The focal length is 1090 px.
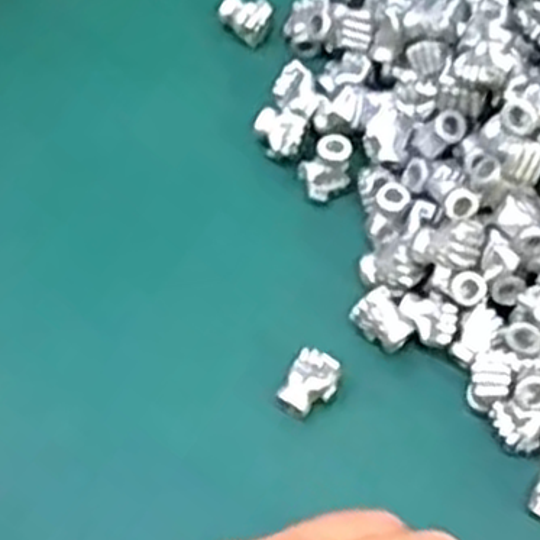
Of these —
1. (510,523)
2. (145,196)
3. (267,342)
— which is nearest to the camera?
(510,523)

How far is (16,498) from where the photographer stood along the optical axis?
0.955 feet

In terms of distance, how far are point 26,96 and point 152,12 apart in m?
0.05

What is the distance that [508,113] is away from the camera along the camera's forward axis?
0.29 meters

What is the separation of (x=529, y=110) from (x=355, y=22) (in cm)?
7.5

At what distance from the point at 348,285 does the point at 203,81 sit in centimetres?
9.0

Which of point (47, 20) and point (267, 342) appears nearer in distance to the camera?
point (267, 342)

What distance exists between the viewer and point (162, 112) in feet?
1.15

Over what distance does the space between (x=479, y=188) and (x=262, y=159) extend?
73 millimetres

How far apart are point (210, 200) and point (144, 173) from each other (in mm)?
24

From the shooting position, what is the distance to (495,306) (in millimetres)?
292

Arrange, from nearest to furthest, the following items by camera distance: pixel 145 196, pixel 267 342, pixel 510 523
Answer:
pixel 510 523, pixel 267 342, pixel 145 196

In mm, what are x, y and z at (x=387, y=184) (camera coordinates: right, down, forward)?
(33, -24, 308)

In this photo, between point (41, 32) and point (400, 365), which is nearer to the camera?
point (400, 365)

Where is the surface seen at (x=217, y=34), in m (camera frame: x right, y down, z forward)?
(-0.017, -0.076, 0.358)

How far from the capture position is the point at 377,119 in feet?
1.03

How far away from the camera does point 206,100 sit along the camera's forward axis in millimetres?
350

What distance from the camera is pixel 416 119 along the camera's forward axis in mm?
316

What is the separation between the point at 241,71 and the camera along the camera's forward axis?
0.35 meters

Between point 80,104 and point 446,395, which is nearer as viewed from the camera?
point 446,395

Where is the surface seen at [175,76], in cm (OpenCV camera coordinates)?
(-3.0, -6.2, 35.5)

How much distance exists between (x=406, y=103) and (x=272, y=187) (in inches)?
1.86

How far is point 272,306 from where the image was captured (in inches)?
12.30
